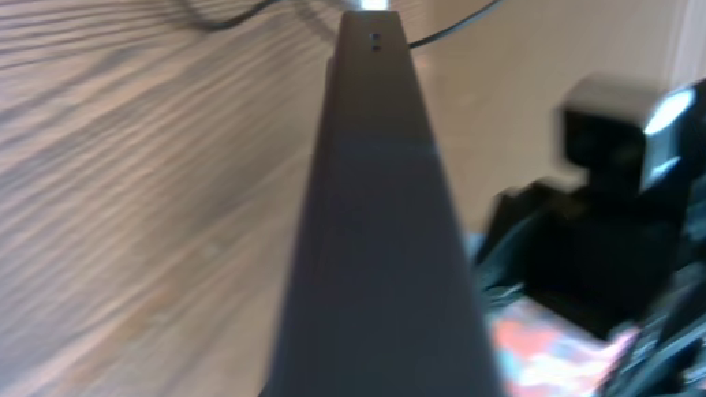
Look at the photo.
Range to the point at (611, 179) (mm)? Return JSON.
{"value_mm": 203}
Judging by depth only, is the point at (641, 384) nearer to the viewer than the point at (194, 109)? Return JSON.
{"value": true}
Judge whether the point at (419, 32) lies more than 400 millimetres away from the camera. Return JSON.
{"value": true}
